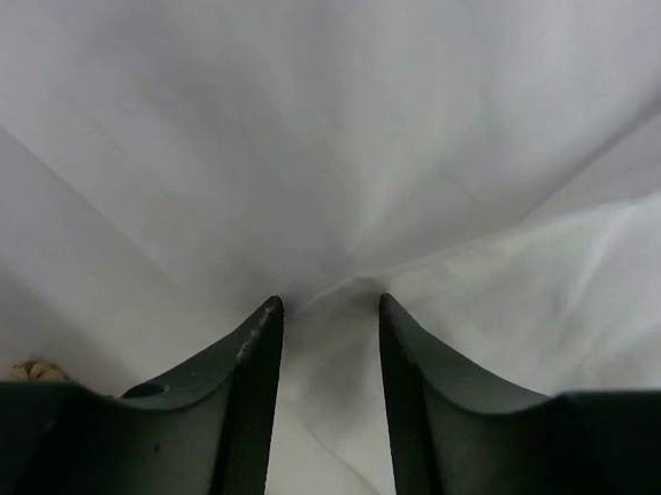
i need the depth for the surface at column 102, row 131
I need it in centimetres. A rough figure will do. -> 14 cm.
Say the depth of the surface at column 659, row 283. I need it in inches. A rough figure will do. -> 5 in.
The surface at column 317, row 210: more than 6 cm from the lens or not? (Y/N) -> Y.
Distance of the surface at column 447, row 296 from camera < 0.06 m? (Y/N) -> N.
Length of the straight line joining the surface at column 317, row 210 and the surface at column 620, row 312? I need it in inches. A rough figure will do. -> 4 in.
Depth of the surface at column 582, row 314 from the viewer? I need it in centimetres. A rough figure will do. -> 15 cm.
